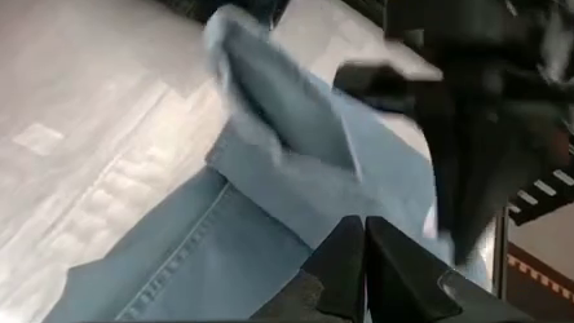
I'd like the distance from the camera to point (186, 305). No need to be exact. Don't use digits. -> Thirty-two centimetres.
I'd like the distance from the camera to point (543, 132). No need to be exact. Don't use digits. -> Nineteen centimetres.
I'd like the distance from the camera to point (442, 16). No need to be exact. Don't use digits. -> Seventeen centimetres.
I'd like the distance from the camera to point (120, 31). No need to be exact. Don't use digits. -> Forty-five centimetres.
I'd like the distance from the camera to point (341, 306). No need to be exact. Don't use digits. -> Six centimetres.
